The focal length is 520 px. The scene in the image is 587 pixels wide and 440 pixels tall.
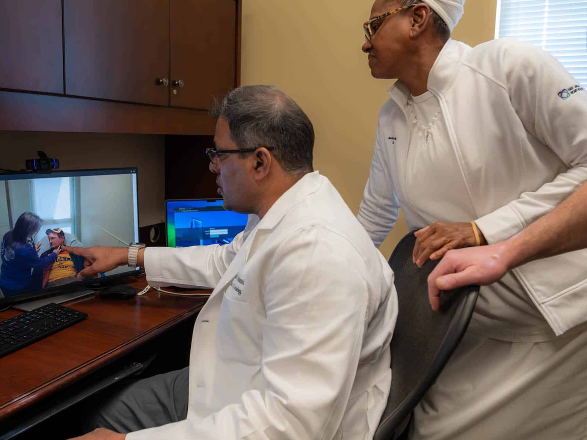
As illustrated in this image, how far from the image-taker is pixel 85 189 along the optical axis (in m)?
1.78

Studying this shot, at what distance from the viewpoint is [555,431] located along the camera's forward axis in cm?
121

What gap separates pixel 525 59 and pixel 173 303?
4.13ft

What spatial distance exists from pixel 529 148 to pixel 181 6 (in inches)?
53.2

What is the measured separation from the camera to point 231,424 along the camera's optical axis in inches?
38.3

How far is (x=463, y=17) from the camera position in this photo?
210 centimetres

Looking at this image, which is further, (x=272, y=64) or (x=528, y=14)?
(x=272, y=64)

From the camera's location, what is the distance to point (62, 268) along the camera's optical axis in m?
1.73

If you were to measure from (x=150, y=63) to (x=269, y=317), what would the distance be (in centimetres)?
117

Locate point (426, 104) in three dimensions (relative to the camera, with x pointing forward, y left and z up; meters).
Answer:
(1.45, -0.38, 0.33)

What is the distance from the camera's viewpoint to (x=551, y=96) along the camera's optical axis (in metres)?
1.21

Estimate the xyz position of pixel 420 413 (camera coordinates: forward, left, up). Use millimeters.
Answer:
(1290, -319, -487)

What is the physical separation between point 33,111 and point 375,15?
101 cm

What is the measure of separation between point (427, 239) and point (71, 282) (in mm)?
1208

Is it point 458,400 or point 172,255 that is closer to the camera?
point 458,400

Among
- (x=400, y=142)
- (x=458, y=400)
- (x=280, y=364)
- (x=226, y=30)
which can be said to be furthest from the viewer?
(x=226, y=30)

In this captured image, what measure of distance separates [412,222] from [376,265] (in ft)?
1.56

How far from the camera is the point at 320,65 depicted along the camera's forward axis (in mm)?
2370

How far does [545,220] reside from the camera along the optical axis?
877 mm

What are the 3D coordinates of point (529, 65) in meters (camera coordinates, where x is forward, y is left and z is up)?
(1.25, -0.58, 0.38)

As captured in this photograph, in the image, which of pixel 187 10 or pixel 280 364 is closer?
pixel 280 364

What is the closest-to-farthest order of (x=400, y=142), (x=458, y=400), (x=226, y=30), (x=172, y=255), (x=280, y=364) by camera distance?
(x=280, y=364) → (x=458, y=400) → (x=400, y=142) → (x=172, y=255) → (x=226, y=30)

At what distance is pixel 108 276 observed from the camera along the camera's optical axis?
1.86 metres
